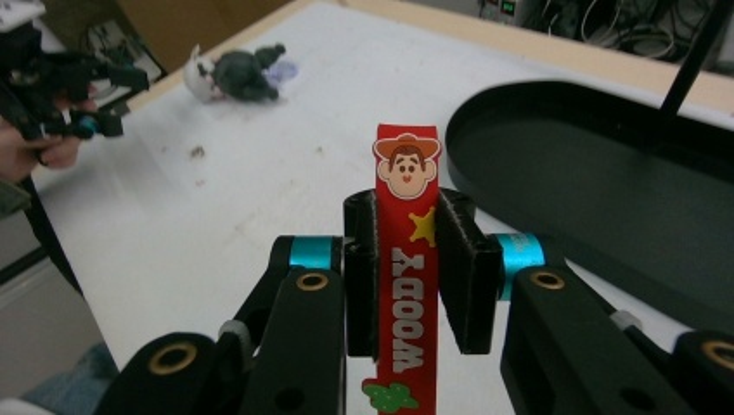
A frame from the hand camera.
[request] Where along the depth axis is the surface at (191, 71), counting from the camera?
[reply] From where the picture was taken, the surface at (191, 71) is about 0.469 m away.
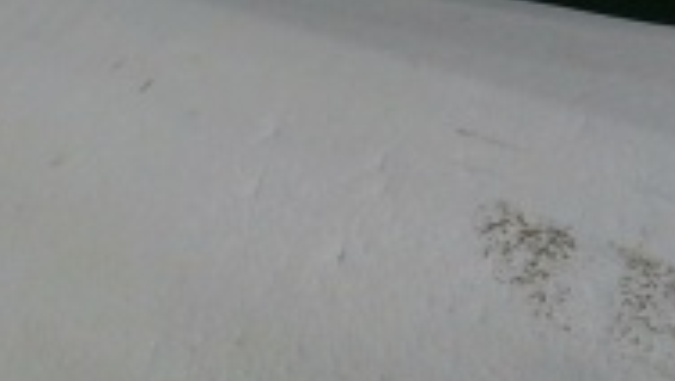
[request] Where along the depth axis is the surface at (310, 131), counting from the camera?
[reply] From where the picture was taken, the surface at (310, 131) is about 0.187 m away.
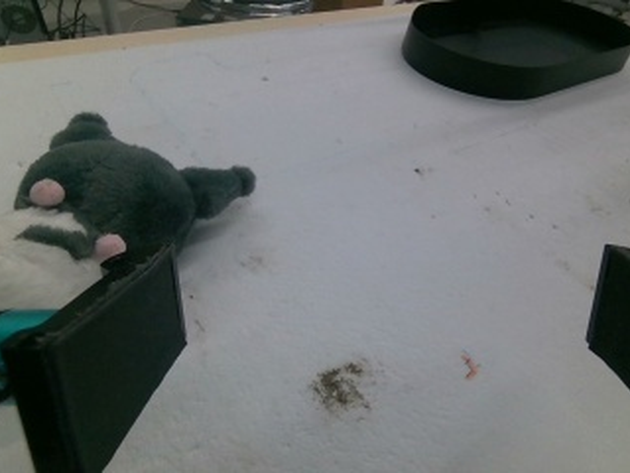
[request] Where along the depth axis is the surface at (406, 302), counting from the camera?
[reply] From where the picture was taken, the surface at (406, 302) is about 0.200 m away.
